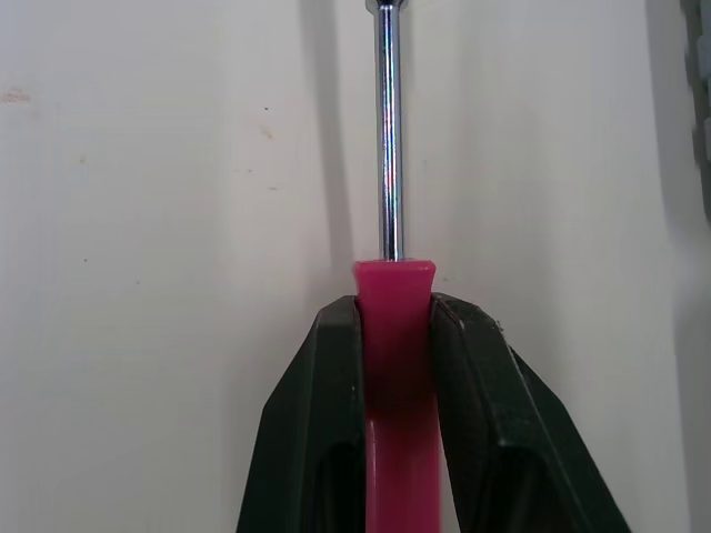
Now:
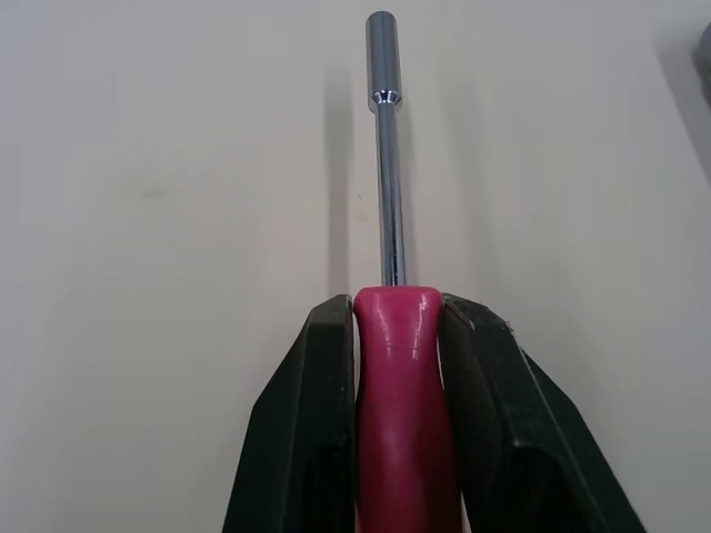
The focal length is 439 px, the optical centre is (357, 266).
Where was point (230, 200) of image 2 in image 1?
[137, 115]
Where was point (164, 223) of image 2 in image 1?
[62, 142]
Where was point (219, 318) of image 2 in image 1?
[133, 254]
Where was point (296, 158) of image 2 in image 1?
[212, 62]
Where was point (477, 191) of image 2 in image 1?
[417, 113]
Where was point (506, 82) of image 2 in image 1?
out of view
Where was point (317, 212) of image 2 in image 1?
[237, 133]
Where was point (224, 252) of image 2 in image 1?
[134, 179]
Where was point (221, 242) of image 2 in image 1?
[130, 167]
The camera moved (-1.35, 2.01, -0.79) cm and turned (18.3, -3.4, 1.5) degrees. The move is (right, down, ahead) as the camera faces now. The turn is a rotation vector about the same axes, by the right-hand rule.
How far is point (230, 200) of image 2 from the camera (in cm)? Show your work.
Match in image 1: (137, 115)
Lens distortion: small
Corrected for the turn = (137, 115) rotated by (-18.3, 3.4, -1.5) degrees = (177, 268)
Disparity in y = 268 - 200 = 68 px
Pixels from centre = 268 - 266 = 2 px
Depth = (focal length * move down - pixels from centre * move ahead) / disparity = (439 * 2.01 - 2 * (-0.79)) / 68 = (882.39 - (-1.58)) / 68 = 883.97 / 68 = 13.0 cm
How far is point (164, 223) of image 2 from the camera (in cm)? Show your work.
Match in image 1: (62, 142)
Lens distortion: small
Corrected for the turn = (62, 142) rotated by (-18.3, 3.4, -1.5) degrees = (106, 294)
Disparity in y = 294 - 223 = 71 px
Pixels from centre = 294 - 266 = 28 px
Depth = (focal length * move down - pixels from centre * move ahead) / disparity = (439 * 2.01 - 28 * (-0.79)) / 71 = (882.39 - (-22.12)) / 71 = 904.51 / 71 = 12.7 cm
